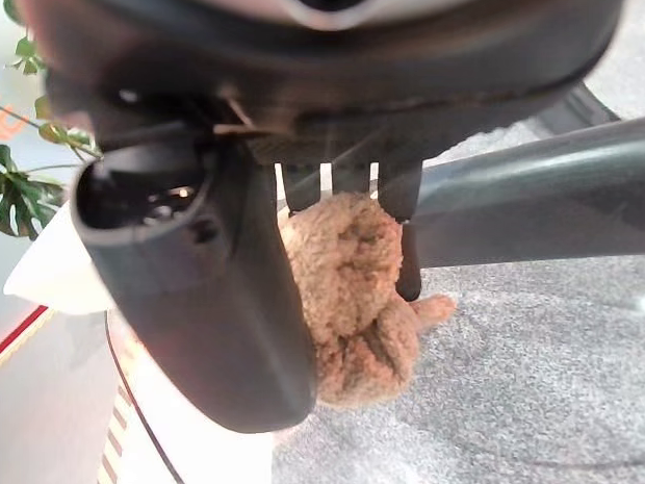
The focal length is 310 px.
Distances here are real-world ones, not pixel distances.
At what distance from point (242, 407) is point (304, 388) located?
0.058ft

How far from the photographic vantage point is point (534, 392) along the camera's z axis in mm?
447

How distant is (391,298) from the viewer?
0.095m

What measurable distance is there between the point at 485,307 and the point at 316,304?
1.676ft

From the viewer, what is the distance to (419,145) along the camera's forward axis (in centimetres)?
6.6

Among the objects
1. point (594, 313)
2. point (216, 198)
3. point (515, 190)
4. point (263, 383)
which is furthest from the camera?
point (594, 313)

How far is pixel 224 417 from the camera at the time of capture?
0.087 m

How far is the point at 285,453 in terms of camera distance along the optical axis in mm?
517

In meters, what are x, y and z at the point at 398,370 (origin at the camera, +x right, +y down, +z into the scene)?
(0.023, 0.038, 0.093)

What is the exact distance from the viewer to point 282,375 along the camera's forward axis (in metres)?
0.082

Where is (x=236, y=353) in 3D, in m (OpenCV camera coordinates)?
(-0.020, 0.026, 0.072)

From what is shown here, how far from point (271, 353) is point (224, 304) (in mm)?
21

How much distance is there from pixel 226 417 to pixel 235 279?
49 millimetres

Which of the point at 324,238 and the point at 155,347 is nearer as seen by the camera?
the point at 155,347

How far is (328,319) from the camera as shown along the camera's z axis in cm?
9.2

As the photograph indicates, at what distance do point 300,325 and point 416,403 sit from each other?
49.0cm

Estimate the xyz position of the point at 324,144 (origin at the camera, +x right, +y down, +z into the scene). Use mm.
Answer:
(0, -20, 64)

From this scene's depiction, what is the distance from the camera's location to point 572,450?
40.4cm

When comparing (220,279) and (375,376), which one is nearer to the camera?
(220,279)

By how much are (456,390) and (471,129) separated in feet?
1.705

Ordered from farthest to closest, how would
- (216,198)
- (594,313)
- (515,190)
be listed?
(594,313)
(515,190)
(216,198)

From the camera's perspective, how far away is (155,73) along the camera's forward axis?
0.153 ft
